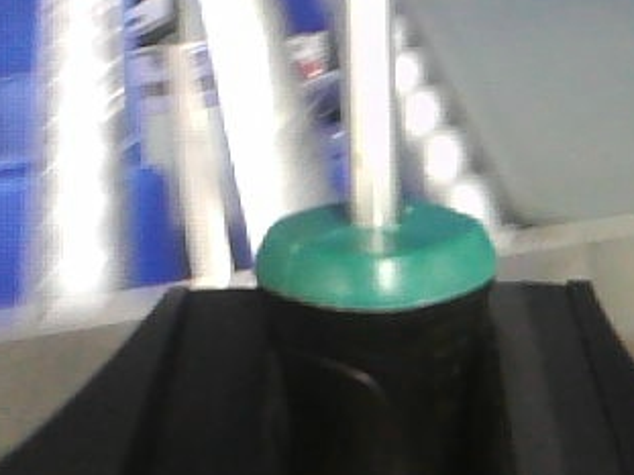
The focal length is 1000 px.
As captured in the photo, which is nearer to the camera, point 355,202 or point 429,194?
point 355,202

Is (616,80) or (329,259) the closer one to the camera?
(329,259)

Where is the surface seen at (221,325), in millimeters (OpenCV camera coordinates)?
(-10, 9, 112)

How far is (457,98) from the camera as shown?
49.2 cm

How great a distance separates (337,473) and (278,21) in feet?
1.538

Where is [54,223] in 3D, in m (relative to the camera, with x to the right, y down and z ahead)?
(-0.112, -0.007, 0.442)

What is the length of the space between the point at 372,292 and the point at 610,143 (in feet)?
1.302

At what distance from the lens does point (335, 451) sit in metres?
0.104

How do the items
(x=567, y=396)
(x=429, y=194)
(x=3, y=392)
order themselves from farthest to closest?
1. (x=429, y=194)
2. (x=3, y=392)
3. (x=567, y=396)

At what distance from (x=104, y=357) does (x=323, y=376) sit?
28.5 centimetres

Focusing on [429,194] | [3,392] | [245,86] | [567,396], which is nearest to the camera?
[567,396]

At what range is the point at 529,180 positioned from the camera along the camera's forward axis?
452mm

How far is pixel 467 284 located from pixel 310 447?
23mm

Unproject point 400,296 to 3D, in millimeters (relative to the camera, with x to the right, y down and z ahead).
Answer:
(8, 6, 102)

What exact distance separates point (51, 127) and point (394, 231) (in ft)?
1.305

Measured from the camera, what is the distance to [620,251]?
1.300ft

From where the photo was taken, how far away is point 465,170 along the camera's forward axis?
0.453 metres

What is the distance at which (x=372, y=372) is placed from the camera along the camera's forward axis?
102 millimetres

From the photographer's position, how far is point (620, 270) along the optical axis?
1.322 feet

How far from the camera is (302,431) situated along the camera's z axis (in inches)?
4.08

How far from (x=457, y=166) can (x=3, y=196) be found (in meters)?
0.707

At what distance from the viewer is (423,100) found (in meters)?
0.489
